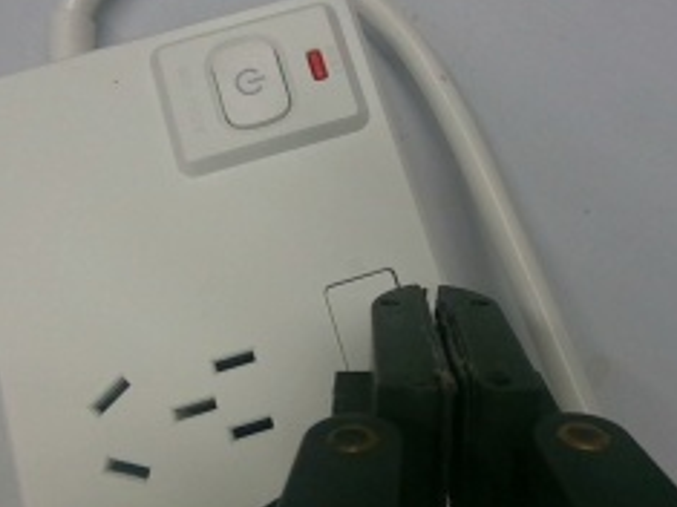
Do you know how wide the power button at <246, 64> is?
0.012 m.

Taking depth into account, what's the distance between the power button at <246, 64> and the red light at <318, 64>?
0.014 m.

